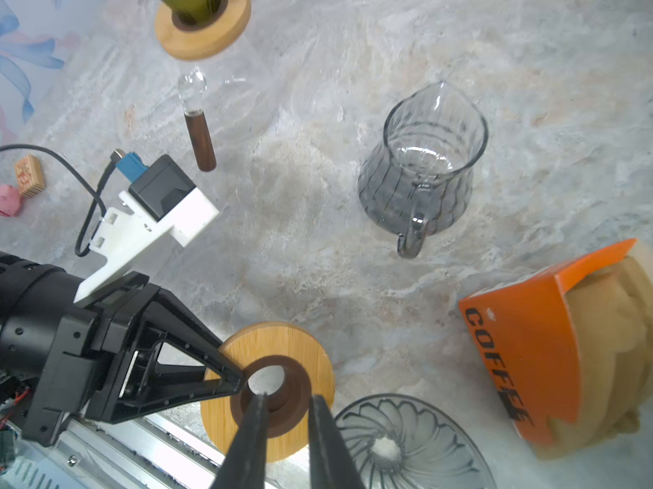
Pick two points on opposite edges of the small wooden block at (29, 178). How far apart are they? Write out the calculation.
True span ≈ 6.3 cm
Edges: (24, 157), (34, 195)
Apparent span = sqrt((34 - 24)^2 + (195 - 157)^2) = 39 px
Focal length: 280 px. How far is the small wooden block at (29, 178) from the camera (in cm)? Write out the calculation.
Distance from the camera = focal length * true span / apparent span = 280 * 6.3 / 39 = 45.2 cm
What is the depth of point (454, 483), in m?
0.186
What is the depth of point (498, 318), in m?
0.215
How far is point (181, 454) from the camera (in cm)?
28.4
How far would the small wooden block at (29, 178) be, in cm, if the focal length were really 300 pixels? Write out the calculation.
Distance from the camera = focal length * true span / apparent span = 300 * 6.3 / 39 = 48.5 cm
